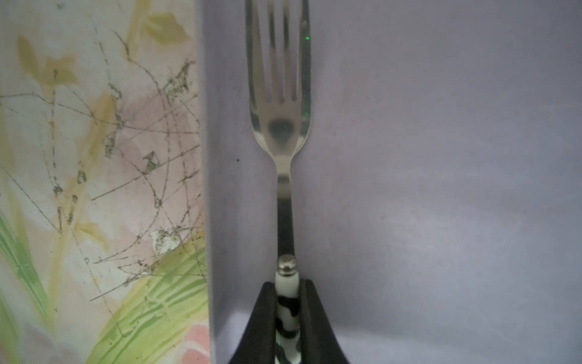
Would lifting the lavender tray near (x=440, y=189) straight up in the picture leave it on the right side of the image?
yes

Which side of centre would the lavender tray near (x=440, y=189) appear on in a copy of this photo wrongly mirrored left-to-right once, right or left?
left

